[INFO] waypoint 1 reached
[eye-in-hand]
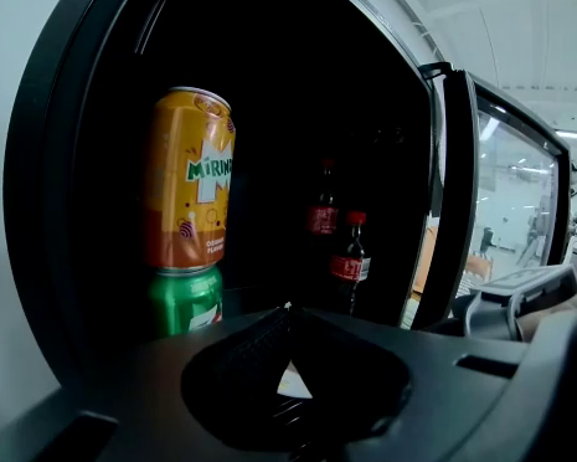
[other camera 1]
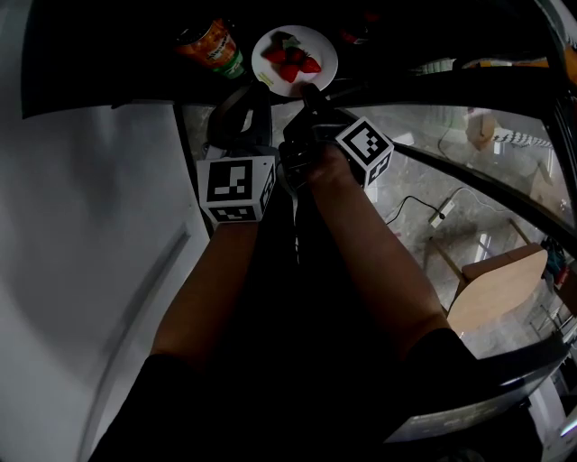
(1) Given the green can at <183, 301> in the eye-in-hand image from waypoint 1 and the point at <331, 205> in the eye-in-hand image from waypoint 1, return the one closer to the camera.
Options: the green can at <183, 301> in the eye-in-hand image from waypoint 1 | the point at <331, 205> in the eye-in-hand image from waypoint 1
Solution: the green can at <183, 301> in the eye-in-hand image from waypoint 1
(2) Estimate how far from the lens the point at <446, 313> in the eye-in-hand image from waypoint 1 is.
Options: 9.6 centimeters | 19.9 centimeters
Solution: 19.9 centimeters
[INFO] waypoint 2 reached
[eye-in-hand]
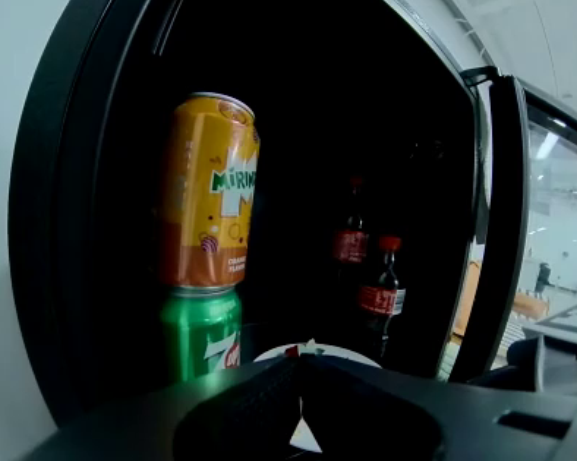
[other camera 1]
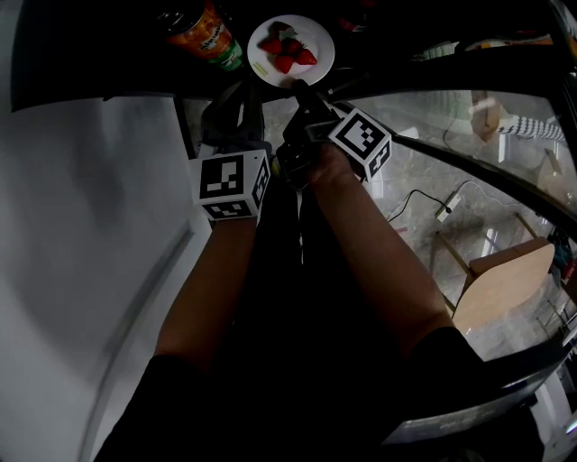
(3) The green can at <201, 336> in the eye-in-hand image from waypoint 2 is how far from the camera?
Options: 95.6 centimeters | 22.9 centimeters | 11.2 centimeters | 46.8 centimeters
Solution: 11.2 centimeters
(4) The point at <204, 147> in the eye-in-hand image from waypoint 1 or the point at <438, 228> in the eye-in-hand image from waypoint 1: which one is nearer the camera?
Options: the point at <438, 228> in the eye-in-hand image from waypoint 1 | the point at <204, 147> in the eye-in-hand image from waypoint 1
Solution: the point at <204, 147> in the eye-in-hand image from waypoint 1
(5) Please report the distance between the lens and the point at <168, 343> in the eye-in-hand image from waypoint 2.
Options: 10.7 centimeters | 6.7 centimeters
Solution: 10.7 centimeters
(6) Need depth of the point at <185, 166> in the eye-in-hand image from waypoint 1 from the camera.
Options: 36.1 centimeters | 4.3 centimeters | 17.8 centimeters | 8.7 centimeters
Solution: 8.7 centimeters
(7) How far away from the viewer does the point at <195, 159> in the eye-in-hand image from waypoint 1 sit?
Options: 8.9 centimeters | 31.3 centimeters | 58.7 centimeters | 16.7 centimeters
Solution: 8.9 centimeters
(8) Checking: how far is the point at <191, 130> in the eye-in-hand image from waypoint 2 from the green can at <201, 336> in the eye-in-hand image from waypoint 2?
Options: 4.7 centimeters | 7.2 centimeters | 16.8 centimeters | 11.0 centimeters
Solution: 11.0 centimeters
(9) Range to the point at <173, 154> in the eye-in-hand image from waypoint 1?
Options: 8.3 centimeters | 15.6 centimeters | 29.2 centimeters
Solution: 8.3 centimeters
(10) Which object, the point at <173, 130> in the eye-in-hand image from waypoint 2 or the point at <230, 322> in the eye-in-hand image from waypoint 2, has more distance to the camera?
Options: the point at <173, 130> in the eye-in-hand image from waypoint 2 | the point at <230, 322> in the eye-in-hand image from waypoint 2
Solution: the point at <230, 322> in the eye-in-hand image from waypoint 2
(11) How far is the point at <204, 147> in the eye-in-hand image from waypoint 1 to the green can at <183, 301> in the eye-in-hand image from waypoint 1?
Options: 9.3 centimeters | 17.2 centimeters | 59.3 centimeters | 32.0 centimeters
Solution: 9.3 centimeters
